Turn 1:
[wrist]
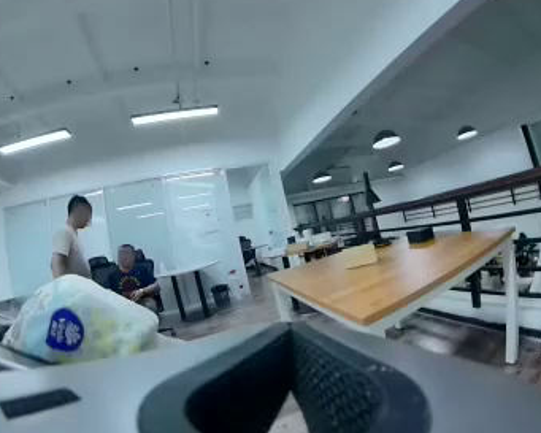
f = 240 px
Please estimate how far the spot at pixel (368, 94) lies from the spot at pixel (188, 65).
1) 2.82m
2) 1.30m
1
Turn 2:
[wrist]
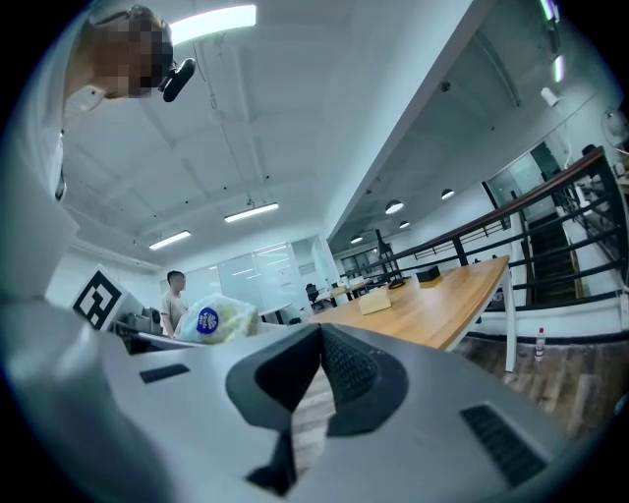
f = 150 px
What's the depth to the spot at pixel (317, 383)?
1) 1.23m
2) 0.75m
1
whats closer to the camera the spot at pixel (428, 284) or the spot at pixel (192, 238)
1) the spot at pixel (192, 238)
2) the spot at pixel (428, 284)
2
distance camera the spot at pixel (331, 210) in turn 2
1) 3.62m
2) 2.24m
1
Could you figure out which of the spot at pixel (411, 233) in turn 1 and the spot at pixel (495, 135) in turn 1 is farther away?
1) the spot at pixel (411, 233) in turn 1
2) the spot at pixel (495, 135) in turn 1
2
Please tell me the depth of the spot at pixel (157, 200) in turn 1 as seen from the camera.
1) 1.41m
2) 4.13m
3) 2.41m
2
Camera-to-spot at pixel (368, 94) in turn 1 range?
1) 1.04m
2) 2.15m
2
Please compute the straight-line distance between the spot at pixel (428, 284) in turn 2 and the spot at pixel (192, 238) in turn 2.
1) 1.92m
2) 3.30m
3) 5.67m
3
